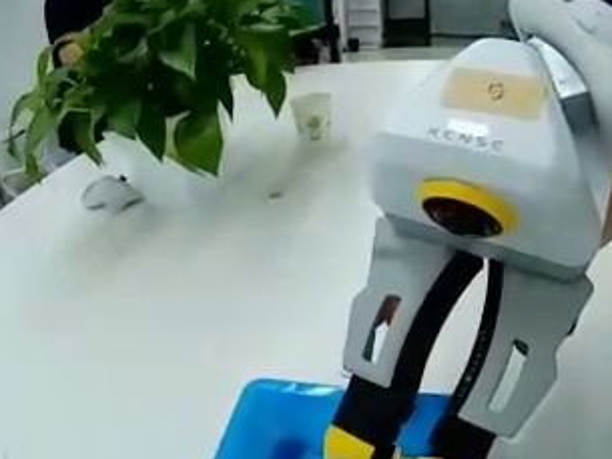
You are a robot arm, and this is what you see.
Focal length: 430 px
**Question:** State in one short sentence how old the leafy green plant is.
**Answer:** The photo doesn't show how old the plant is.

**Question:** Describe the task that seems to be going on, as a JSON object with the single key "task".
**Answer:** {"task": "using a hand-held gripper over a blue container on a white table"}

**Question:** Can you measure the potted plant @ x=165, y=57 to pixel x=301, y=89? In millimeters, please.
**Answer:** 847

**Question:** How far away from the viewer does the paper cup @ x=314, y=115 sit? In millimeters, please.
**Answer:** 667

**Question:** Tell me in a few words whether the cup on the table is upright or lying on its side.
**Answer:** Standing upright

